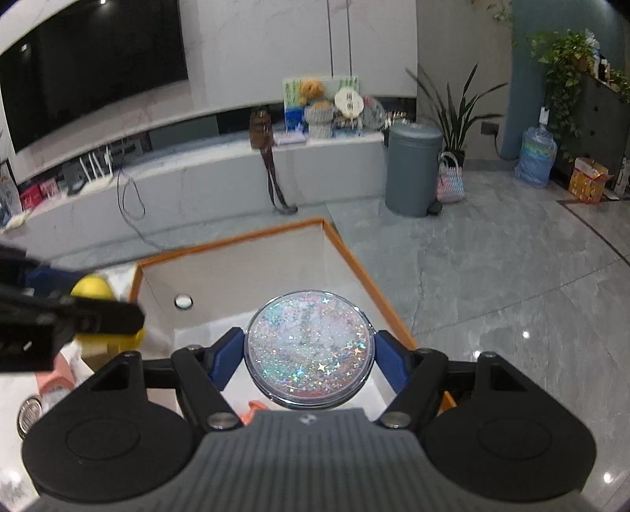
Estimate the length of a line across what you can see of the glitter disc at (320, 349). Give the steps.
True size ~ 5.9 cm
Endpoints: (244, 349), (375, 349)
Size in the image = 375 - 244 = 131 px
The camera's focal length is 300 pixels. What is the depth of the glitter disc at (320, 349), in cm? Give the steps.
Distance from the camera = focal length * true size / size in the image = 300 * 5.9 / 131 = 13.5 cm
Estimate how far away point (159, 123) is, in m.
1.255
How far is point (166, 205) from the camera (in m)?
1.278
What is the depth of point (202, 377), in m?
0.077
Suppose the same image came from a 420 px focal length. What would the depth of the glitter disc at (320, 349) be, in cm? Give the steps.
Distance from the camera = focal length * true size / size in the image = 420 * 5.9 / 131 = 18.9 cm
